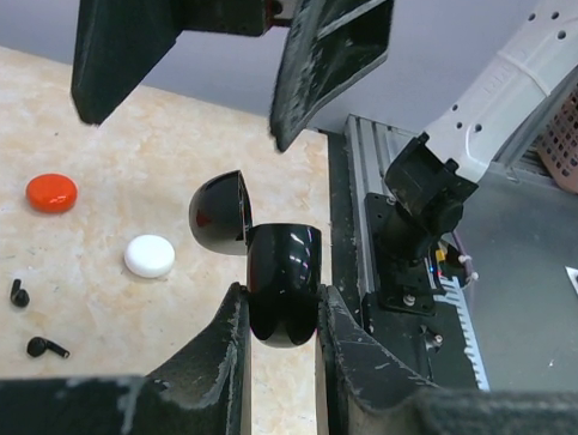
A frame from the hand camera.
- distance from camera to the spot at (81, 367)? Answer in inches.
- 14.9 in
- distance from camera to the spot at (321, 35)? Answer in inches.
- 5.7 in
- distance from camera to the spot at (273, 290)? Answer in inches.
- 4.6 in
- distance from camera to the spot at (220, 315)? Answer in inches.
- 4.5 in
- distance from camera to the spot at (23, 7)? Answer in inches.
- 28.3 in
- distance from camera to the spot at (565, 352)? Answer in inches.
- 21.5 in
